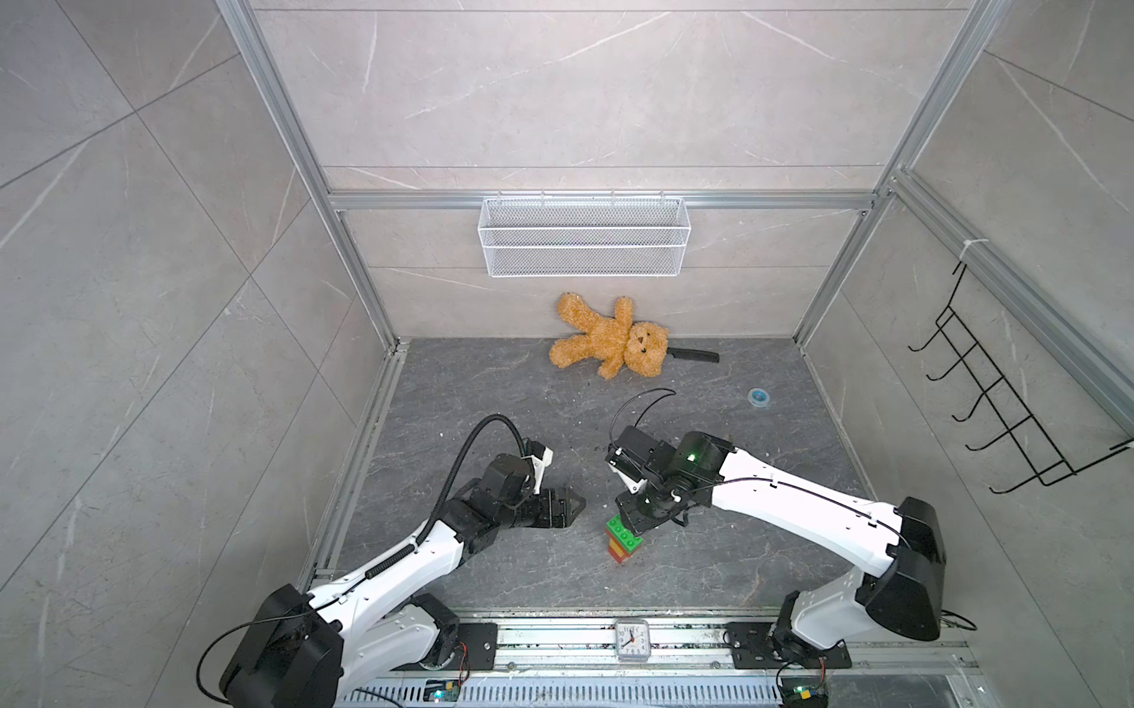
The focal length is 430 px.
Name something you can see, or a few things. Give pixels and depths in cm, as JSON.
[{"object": "small white desk clock", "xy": [633, 641], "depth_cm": 74.5}, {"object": "blue tape roll", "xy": [758, 397], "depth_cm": 110.1}, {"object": "brown teddy bear", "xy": [619, 344], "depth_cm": 113.6}, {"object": "white wire mesh basket", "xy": [659, 239], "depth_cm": 90.7}, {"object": "black comb", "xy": [711, 356], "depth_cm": 119.9}]
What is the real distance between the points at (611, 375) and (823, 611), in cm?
69.0
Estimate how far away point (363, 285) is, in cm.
108.1
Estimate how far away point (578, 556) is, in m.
0.857
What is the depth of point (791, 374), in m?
1.165
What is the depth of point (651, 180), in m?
0.919
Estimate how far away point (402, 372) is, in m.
1.165
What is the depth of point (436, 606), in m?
0.675
